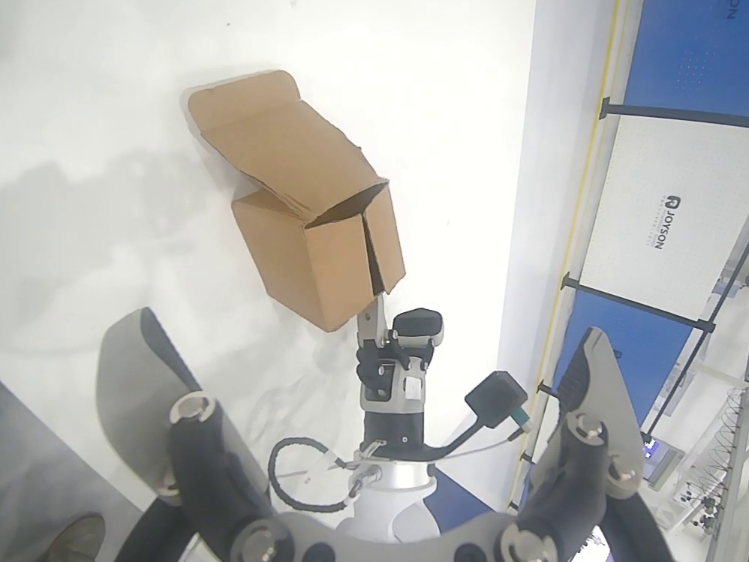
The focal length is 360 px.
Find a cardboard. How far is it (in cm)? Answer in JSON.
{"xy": [319, 231], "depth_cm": 21.1}
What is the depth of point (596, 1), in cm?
197.9
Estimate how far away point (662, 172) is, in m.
2.43
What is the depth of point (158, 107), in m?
0.20
